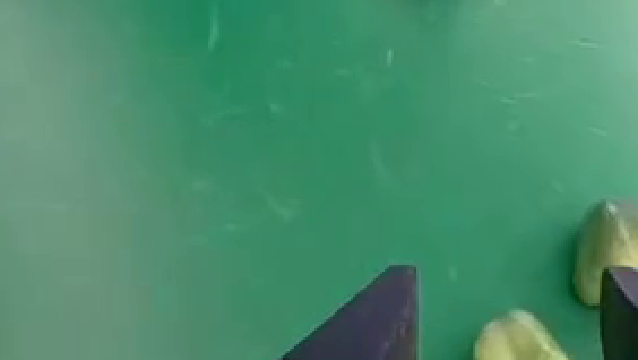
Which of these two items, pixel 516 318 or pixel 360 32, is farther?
pixel 360 32

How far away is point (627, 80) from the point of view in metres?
0.284

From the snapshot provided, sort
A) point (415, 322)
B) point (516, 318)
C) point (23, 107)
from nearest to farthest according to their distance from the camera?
point (415, 322)
point (516, 318)
point (23, 107)

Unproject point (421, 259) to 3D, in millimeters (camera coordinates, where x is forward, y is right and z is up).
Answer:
(234, 33, -25)

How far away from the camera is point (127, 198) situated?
0.768ft

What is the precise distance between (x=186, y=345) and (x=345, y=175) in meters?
0.073

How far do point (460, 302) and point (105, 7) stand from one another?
6.13 inches

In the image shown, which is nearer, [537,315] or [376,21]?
[537,315]

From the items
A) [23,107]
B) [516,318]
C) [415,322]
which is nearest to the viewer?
[415,322]

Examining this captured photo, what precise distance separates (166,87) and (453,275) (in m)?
0.112

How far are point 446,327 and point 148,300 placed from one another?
86mm

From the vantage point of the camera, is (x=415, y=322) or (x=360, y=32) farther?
(x=360, y=32)

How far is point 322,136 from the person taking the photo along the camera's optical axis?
253mm

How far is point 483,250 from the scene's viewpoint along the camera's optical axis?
0.238 m

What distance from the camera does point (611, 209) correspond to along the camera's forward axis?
0.226 meters

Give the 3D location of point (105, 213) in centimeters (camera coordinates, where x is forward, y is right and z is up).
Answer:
(23.1, -6.0, -1.0)

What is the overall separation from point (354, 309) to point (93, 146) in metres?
0.170

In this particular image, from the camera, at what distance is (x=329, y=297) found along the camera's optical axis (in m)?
0.224

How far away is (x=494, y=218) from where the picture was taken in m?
0.244

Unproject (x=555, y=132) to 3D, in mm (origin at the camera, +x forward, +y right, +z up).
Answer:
(266, 88, 18)

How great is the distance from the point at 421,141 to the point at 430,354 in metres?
0.076

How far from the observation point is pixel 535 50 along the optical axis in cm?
28.5

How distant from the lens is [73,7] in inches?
10.55
